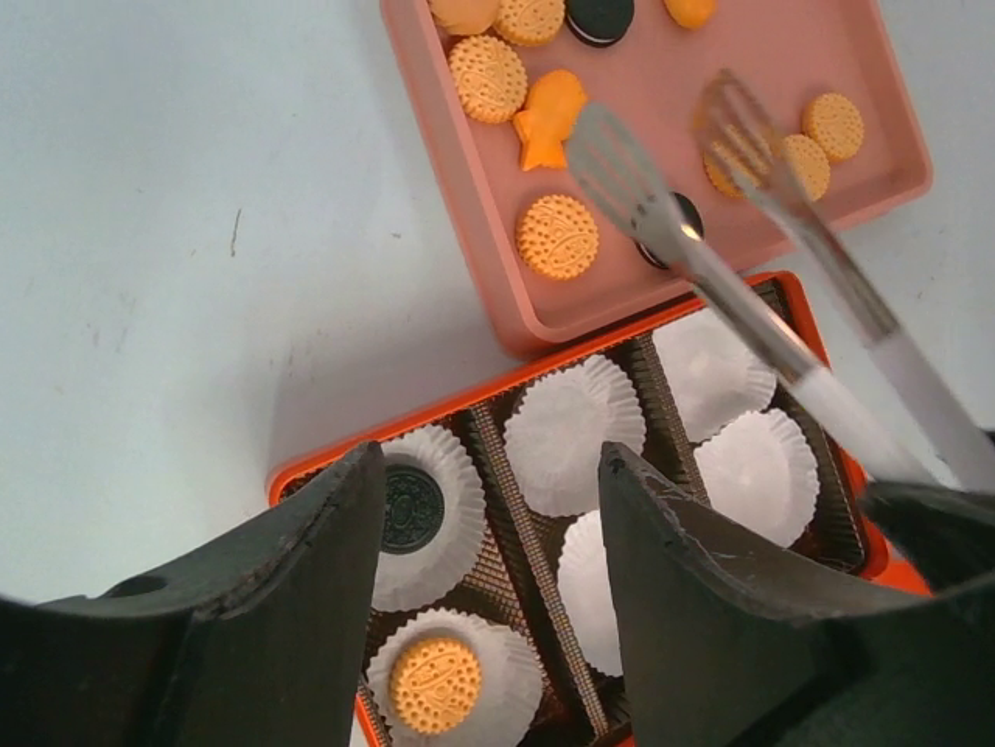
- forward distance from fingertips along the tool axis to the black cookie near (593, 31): 32.6 cm
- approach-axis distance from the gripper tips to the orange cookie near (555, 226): 22.1 cm
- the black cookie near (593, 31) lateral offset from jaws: Right by 5.9 cm
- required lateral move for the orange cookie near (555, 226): Right
